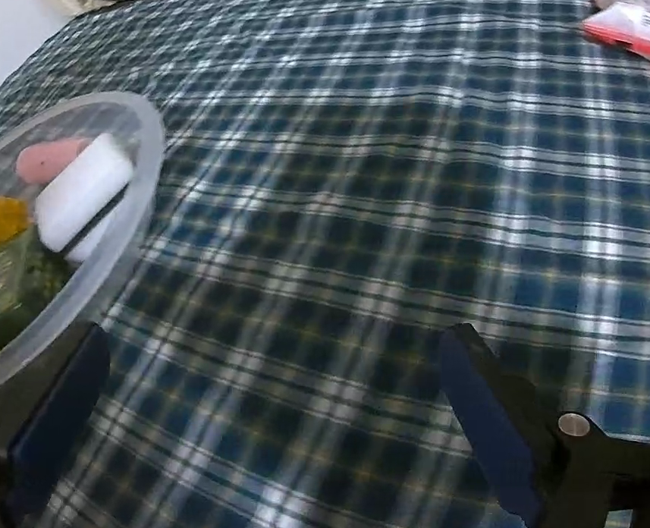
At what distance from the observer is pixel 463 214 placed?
0.576 feet

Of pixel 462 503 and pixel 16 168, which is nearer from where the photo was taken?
pixel 462 503

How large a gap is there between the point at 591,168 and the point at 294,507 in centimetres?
16.6

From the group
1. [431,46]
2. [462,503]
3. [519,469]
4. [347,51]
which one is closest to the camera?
[519,469]

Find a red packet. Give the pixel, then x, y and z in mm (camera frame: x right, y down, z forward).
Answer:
(637, 29), at (170, -112, 182)

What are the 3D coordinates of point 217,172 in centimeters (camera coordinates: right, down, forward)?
(-5.5, -4.7, 23.3)

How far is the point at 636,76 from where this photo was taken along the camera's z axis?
0.190 meters

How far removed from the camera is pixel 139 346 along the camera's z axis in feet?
0.591

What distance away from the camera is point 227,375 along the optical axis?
16.2 cm

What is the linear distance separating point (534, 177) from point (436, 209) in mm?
44

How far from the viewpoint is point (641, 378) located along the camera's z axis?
11.9cm

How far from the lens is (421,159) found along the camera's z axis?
0.652 feet

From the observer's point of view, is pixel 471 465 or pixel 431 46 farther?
pixel 431 46

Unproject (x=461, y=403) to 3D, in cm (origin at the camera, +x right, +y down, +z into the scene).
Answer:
(3.1, 3.2, 10.0)

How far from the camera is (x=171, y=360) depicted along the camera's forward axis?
17.2 cm

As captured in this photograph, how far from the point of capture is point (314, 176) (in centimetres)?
21.2

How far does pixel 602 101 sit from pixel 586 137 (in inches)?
1.18

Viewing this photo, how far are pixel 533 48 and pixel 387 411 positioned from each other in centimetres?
20.8
